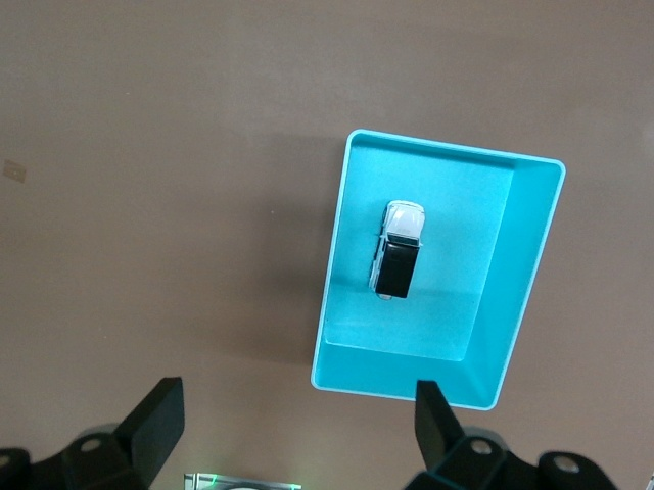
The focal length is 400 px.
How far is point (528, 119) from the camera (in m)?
0.507
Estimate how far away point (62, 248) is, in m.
0.557
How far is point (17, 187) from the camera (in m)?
0.535
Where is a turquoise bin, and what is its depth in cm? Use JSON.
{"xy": [486, 199], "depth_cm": 53.5}
